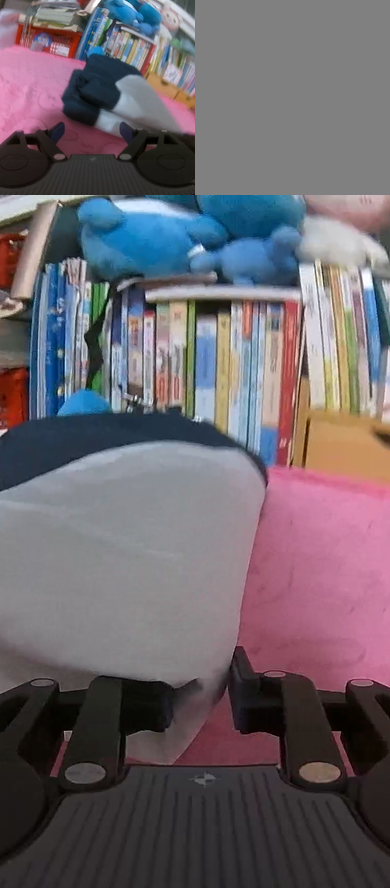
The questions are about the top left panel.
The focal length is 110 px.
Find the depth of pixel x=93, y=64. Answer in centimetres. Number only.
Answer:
25.5
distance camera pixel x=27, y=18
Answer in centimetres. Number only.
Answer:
36.1
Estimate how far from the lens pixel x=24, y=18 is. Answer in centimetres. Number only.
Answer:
35.9
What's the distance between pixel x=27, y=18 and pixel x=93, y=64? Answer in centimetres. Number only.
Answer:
45.3
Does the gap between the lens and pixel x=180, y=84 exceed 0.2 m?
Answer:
yes
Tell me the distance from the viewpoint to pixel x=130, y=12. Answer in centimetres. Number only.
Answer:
39.6
